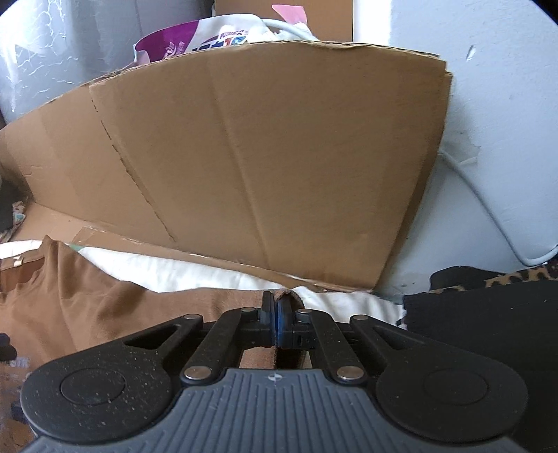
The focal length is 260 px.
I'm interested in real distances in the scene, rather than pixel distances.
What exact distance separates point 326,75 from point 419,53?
0.147 feet

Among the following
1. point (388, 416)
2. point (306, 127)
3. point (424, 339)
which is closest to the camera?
point (388, 416)

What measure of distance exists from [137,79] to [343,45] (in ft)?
0.402

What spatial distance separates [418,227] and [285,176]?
4.69 inches

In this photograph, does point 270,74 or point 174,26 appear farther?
point 174,26

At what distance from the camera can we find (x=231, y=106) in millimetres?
128

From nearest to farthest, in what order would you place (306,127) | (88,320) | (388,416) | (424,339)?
(388,416) → (424,339) → (306,127) → (88,320)

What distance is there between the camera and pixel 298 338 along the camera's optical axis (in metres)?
0.094

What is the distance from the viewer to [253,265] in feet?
0.887

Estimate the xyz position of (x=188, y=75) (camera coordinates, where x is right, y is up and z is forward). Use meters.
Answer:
(-0.049, 0.088, 0.116)

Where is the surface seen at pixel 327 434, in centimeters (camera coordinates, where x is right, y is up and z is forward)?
(0.9, -3.8, 3.8)

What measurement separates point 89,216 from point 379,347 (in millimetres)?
454

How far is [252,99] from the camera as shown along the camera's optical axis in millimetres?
121

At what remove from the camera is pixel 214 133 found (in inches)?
5.84

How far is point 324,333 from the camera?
0.261 ft

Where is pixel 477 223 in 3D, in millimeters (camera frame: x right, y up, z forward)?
(167, 10, 168)

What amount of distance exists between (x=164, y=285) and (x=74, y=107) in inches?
8.91

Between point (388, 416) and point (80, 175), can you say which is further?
point (80, 175)

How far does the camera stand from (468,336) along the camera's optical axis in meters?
0.106

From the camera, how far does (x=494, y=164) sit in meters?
0.133

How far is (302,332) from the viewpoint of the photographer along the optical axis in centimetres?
9.3

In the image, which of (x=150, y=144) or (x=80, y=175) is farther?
(x=80, y=175)

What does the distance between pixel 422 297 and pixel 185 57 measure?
19.4 centimetres
